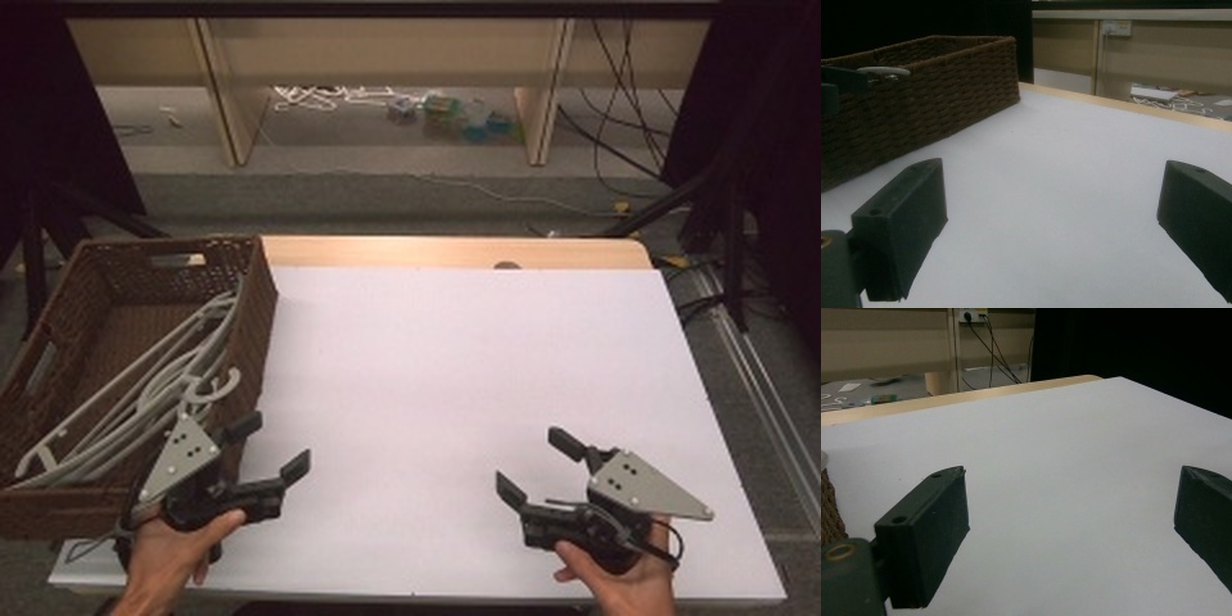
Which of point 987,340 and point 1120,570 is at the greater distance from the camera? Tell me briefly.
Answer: Point 987,340 is the farther one.
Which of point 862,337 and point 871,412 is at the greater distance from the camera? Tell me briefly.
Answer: Point 862,337 is the farther one.
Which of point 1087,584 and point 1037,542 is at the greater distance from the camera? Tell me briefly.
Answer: Point 1037,542 is the farther one.
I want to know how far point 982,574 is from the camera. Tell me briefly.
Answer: I'd estimate 21.4 cm.
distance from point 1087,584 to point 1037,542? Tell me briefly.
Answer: Around 5.5 cm.
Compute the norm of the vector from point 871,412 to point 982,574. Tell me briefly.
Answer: Looks like 37.4 cm.
